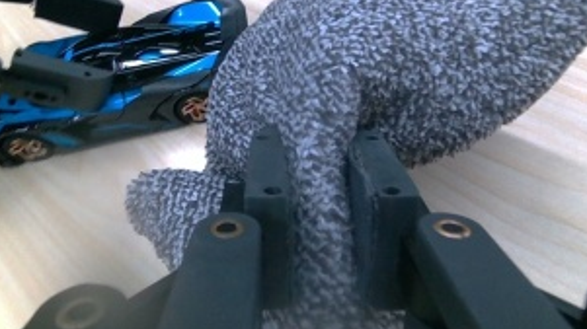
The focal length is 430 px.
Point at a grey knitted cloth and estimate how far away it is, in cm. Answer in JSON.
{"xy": [418, 37], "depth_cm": 9.7}
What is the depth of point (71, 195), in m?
0.202
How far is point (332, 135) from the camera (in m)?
0.090
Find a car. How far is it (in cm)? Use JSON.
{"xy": [162, 53], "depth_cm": 20.5}
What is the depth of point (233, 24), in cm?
21.0
